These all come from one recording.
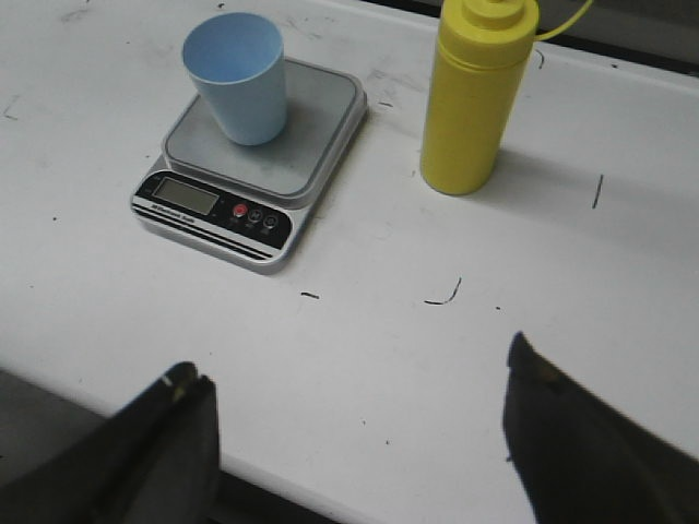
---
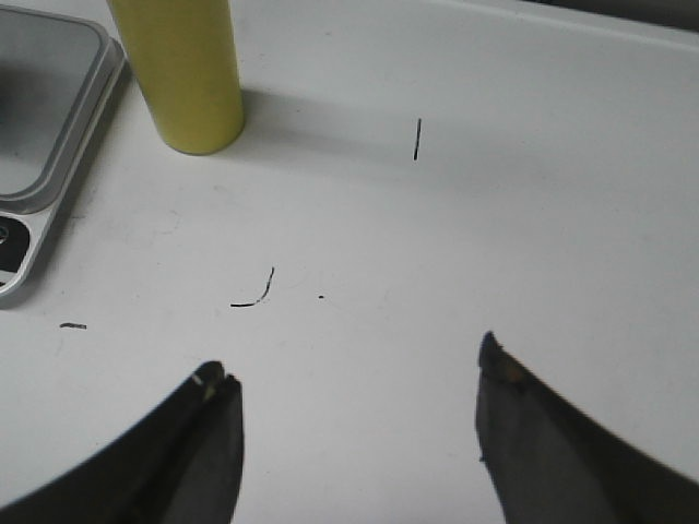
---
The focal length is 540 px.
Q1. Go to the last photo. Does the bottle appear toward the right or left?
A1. Left.

